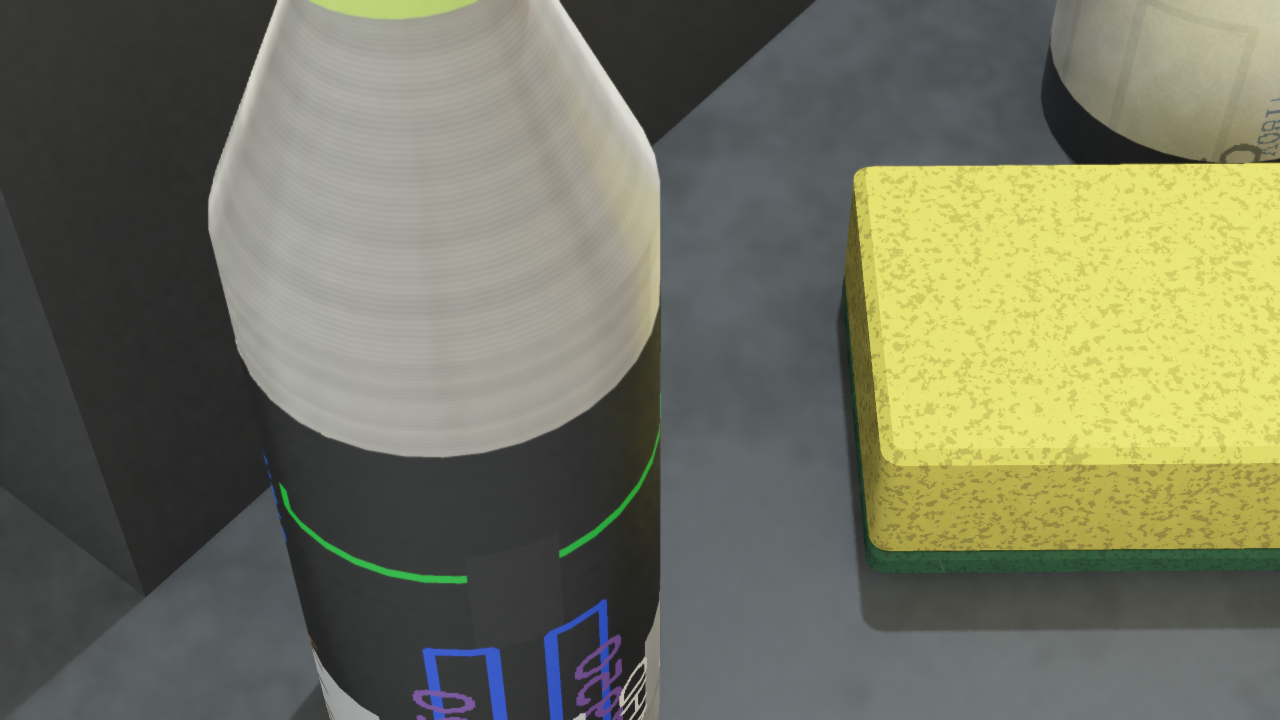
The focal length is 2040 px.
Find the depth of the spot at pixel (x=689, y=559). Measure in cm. 36.5 centimeters.
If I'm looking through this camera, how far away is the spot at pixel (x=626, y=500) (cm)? The camera is 27.6 centimeters from the spot at pixel (x=626, y=500).
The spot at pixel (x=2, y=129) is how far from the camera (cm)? Maybe 27.6 centimeters.
